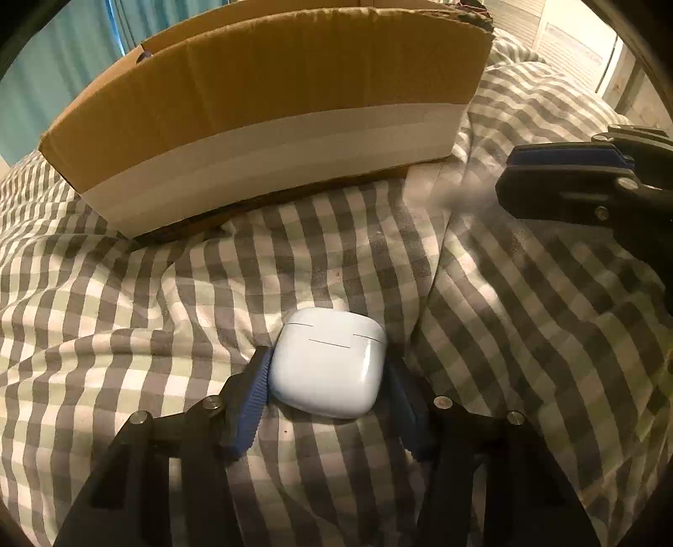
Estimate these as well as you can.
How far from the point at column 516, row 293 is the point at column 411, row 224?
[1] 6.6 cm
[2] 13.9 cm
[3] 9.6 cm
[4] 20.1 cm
1
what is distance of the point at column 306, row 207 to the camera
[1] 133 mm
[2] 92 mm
1
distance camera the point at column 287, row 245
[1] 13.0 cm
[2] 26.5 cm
1
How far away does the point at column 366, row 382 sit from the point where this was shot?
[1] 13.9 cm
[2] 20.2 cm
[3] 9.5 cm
3
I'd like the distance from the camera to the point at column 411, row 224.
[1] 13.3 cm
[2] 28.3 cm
1
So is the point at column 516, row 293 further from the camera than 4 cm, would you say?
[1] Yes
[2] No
1
